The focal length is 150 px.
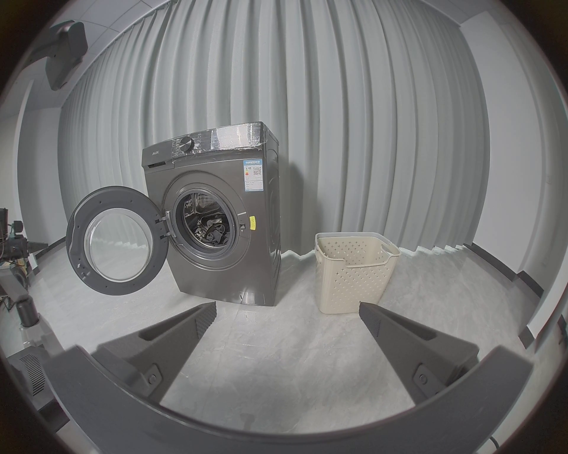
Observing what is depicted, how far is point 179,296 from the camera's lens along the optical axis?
2.568 feet

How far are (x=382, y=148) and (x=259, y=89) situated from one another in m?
0.938

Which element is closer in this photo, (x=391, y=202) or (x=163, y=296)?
(x=163, y=296)

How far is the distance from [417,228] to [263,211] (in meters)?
1.340

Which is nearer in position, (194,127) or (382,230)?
(194,127)

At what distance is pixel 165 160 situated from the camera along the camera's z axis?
50.1cm

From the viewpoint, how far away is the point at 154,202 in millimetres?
590

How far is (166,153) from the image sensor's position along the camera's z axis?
493 millimetres

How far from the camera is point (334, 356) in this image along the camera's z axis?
0.488 m

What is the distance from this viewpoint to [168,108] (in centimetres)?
85.3

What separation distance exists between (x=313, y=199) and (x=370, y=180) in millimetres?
454

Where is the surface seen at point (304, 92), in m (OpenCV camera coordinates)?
(0.129, -0.857, 0.784)

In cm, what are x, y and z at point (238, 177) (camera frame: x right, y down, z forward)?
(-16.2, -17.5, 51.7)

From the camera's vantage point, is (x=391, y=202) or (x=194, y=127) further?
(x=391, y=202)

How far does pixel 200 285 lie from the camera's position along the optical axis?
744 mm

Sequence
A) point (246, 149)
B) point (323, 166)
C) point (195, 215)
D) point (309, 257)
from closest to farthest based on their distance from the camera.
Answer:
point (246, 149) → point (195, 215) → point (323, 166) → point (309, 257)

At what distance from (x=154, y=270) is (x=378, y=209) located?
57.22 inches

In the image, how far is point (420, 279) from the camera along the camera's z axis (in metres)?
0.842

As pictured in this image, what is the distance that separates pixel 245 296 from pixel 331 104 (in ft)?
4.170

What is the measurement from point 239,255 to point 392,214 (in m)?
1.158

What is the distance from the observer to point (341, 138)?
89.5 centimetres

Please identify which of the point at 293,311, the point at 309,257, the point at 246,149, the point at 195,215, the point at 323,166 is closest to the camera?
the point at 246,149

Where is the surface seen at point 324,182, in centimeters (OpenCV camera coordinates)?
(27.8, -31.4, 103.7)
